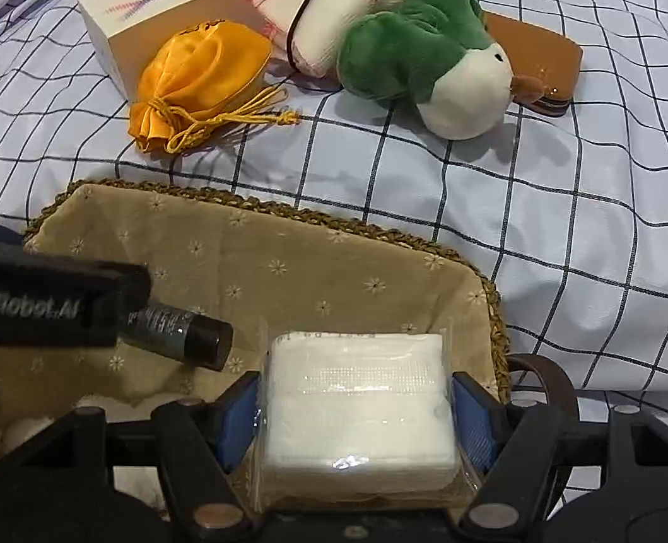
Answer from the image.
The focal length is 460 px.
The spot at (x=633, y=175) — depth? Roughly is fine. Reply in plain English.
Approximately 9 inches.
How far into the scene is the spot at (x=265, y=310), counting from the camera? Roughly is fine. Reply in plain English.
I'd estimate 10 inches.
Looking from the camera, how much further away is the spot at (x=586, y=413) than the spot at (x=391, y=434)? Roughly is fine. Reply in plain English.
Something like 5 inches.
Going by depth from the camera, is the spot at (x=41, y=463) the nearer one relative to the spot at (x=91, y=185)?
Yes.
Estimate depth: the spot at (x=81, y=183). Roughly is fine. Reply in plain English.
Roughly 9 inches.
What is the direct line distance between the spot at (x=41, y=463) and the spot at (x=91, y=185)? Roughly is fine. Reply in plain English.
About 8 inches apart.
